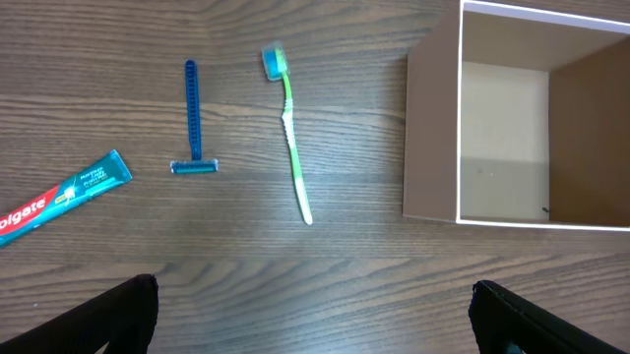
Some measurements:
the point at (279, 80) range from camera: 13 inches
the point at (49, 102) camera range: 12 inches
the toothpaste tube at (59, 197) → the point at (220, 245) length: 6 inches
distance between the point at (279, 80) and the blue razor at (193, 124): 4 inches
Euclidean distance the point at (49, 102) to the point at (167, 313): 9 inches
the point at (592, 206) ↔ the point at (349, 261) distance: 10 inches
